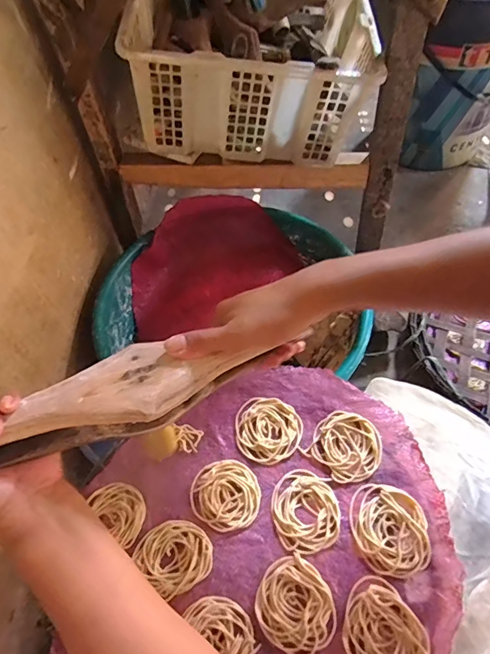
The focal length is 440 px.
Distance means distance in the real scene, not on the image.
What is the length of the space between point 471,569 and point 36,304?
0.634 meters

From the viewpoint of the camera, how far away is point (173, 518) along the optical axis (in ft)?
1.461

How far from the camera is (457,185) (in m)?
1.113

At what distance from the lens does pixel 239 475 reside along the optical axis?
463mm

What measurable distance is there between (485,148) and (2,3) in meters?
1.168

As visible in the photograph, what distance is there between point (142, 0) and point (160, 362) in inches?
22.83

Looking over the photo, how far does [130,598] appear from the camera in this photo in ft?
1.028

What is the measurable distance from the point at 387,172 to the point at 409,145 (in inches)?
18.19

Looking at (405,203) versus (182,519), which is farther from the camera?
(405,203)

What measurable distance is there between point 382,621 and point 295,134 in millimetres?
640

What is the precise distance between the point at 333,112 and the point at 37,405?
0.571 m

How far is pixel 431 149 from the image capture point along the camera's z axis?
1.117 meters

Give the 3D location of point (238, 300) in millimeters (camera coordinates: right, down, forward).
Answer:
(-5, -22, 376)

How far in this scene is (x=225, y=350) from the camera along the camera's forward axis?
14.07 inches

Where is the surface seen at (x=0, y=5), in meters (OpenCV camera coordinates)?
(-0.298, -0.393, 0.542)

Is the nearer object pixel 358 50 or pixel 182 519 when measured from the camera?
pixel 182 519

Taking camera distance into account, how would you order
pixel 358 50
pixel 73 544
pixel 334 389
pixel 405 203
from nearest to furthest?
pixel 73 544, pixel 334 389, pixel 358 50, pixel 405 203

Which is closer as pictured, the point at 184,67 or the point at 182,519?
the point at 182,519

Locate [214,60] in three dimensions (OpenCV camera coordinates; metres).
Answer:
(-0.040, -0.347, 0.578)

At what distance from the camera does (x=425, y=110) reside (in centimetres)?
102.8

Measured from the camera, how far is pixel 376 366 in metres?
0.819

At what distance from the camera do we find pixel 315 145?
70.4cm

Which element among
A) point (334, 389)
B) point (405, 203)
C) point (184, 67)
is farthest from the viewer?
point (405, 203)
